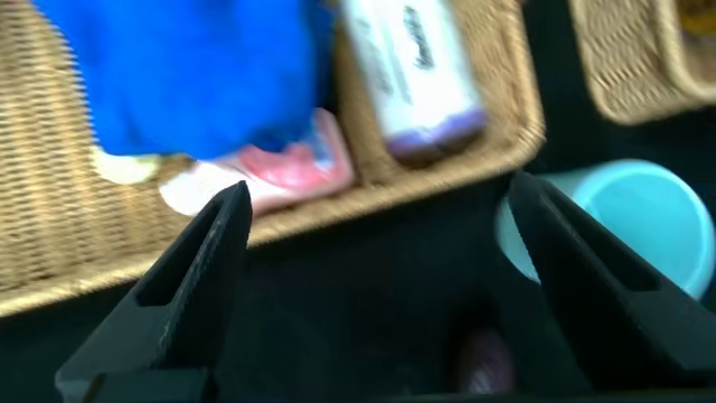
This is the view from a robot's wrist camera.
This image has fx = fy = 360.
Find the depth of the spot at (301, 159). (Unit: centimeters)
Its depth is about 22.1 cm.
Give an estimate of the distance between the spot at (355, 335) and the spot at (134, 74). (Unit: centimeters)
The distance is about 21.2 cm.
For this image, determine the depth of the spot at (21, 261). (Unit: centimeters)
Maybe 24.4 cm.
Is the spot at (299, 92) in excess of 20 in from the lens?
nope
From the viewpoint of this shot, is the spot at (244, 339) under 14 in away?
yep
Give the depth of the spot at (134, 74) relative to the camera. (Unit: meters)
About 0.167 m from the camera.
